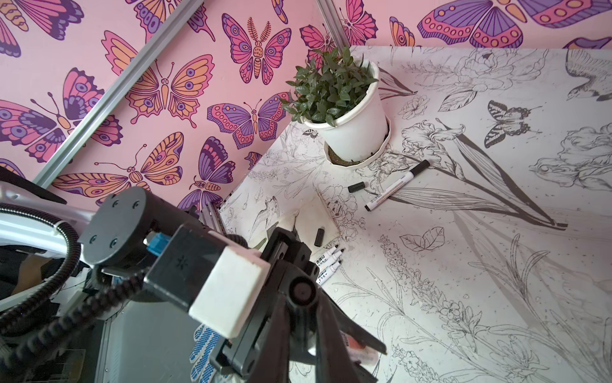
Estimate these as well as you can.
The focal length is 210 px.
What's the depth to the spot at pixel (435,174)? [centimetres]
Close to 38.8 cm.
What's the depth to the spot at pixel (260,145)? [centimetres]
Close to 80.2 cm.
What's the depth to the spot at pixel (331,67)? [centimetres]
Close to 37.2 cm.
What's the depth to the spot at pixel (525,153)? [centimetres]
Close to 32.8 cm.
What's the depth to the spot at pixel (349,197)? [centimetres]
Close to 46.8 cm.
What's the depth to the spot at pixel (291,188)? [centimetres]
Close to 58.4 cm.
